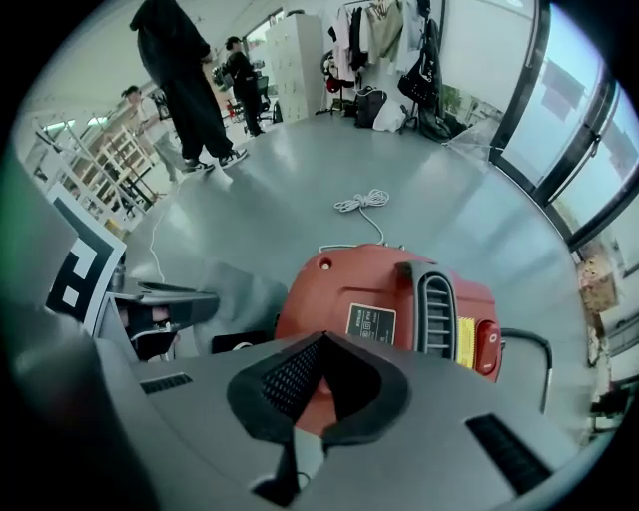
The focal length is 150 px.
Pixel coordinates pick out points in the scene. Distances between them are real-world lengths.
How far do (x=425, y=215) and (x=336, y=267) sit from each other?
805 millimetres

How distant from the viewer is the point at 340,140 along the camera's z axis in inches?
45.19

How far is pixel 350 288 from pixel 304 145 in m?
1.45

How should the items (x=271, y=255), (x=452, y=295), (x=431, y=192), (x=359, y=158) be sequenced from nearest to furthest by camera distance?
1. (x=452, y=295)
2. (x=271, y=255)
3. (x=431, y=192)
4. (x=359, y=158)

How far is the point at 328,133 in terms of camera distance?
125.5 centimetres

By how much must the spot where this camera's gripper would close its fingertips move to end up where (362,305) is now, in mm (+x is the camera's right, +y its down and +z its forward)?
(40, -13, 17)

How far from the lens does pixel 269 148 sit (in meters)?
1.19

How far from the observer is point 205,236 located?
0.73 metres

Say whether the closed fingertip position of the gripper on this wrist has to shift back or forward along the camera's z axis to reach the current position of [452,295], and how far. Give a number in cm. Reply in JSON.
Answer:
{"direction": "back", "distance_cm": 2.3}

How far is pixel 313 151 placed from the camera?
1.07 m

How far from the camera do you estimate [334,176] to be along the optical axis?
0.88m

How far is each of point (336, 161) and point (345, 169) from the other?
0.13 m

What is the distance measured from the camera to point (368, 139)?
1.15 m

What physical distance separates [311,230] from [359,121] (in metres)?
1.52

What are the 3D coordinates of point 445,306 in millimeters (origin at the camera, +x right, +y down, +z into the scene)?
(81, 32, 82)

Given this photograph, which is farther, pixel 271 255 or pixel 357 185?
pixel 357 185

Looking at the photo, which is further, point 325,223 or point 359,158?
point 359,158

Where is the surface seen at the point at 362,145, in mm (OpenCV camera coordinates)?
(331, -963, 1083)

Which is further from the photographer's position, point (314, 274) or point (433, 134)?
point (433, 134)

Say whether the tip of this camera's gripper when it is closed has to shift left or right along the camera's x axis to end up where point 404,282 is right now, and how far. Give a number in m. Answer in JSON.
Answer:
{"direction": "right", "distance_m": 0.081}

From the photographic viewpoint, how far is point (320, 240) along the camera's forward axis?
65.8 centimetres

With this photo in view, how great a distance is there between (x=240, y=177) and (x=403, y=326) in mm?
1304

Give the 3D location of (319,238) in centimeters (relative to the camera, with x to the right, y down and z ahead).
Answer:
(-2.1, -9.1, 66.3)

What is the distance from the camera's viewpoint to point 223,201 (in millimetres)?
858

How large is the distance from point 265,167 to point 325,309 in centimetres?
124.1

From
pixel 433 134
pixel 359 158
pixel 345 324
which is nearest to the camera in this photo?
pixel 345 324

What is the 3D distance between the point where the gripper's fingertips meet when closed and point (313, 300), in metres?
0.03
